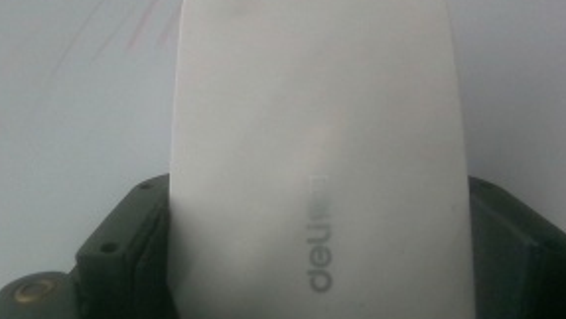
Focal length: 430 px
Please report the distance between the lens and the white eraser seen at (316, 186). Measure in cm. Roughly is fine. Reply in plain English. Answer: From the lens, the white eraser seen at (316, 186) is about 9 centimeters away.
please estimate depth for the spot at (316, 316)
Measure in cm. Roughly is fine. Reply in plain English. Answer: The camera sees the spot at (316, 316) at a depth of 8 centimeters.
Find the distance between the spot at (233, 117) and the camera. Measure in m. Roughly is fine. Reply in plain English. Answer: Along the camera's viewing axis, the spot at (233, 117) is 0.09 meters out.
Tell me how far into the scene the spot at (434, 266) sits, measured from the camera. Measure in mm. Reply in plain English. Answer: From the lens, the spot at (434, 266) is about 84 millimeters away.
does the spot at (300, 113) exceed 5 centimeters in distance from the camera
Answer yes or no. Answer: Yes.
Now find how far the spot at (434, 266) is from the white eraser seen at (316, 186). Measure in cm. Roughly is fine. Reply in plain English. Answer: The white eraser seen at (316, 186) and the spot at (434, 266) are 3 centimeters apart.
